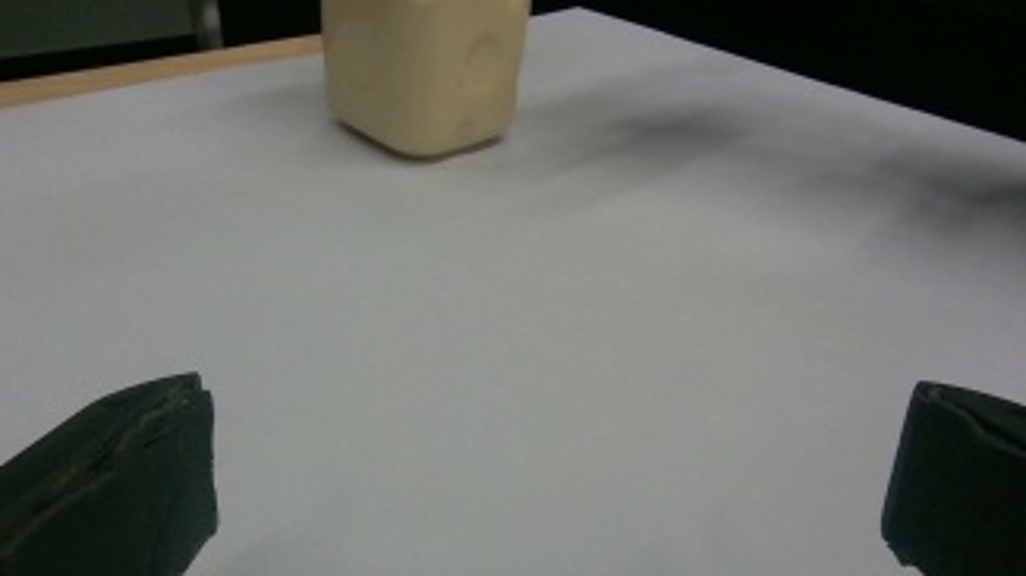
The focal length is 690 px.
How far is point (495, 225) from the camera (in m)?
0.310
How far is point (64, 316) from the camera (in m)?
0.229
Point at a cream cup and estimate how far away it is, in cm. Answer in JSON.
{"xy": [426, 70], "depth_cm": 31.7}
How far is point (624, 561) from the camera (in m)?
0.179
